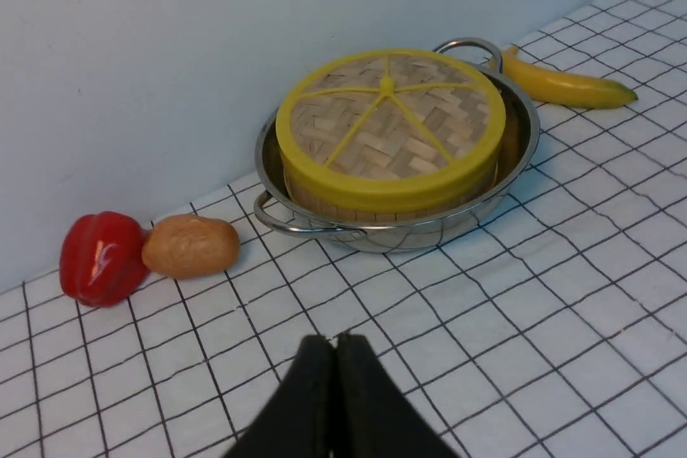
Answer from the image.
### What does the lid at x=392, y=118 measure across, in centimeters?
21 cm.

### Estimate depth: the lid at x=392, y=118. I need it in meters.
0.52 m.

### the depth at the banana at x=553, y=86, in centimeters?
65 cm.

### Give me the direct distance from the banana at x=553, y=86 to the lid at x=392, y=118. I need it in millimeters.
243 mm.

